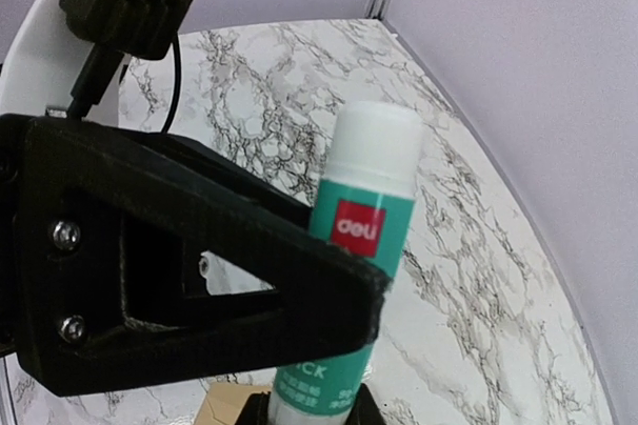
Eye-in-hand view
Input: Would a hand coming straight in from the right edge of the frame pass the envelope near [224, 400]'s horizontal position before reaching the green glue stick near [362, 210]'s?
A: no
B: yes
Output: A
Input: If the arm is centered on the envelope near [224, 400] and needs to be centered on the green glue stick near [362, 210], does it move right or left in the camera view?
A: left
B: right
Output: B
Input: Does a band rising from the image's bottom edge touch the green glue stick near [362, 210] before it touches the envelope near [224, 400]?
A: no
B: yes
Output: A
Input: If this picture were rotated 90 degrees clockwise, which of the green glue stick near [362, 210] or the envelope near [224, 400] would be further left?
A: the envelope
B: the green glue stick
Output: A
